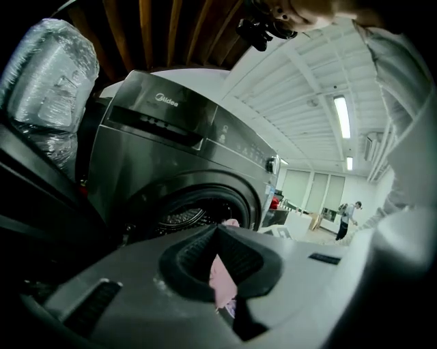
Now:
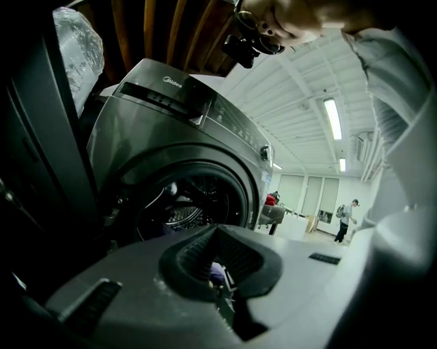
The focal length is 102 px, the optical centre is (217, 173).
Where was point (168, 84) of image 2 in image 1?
[161, 104]
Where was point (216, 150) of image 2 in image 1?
[218, 173]
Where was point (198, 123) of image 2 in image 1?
[198, 148]
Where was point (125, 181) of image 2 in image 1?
[131, 212]
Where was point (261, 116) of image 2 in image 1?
[267, 110]
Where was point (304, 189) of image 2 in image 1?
[309, 185]
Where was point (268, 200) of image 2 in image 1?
[271, 203]
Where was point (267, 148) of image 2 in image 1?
[273, 160]
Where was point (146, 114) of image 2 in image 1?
[142, 146]
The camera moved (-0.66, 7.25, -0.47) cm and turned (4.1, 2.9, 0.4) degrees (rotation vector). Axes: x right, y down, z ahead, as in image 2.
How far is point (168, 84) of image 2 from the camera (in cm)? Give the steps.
Same point in image 1: (161, 104)
Lens distortion: too large to triangulate
Estimated depth ≈ 16.3 cm
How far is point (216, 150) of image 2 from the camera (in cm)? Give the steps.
Same point in image 1: (218, 173)
Lens distortion: small
Without the rotation = (218, 173) rotated by (-4.1, -2.9, -0.4) degrees = (213, 180)
Parallax in y = 180 − 150 = 30 px
Pixels from centre = 180 − 173 = 7 px
Depth = (focal length × move down − pixels from centre × move ahead) / parallax = (102 × 7.25 − 7 × (-0.47)) / 30 = (739.5 − (-3.29)) / 30 = 742.79 / 30 = 24.8 cm
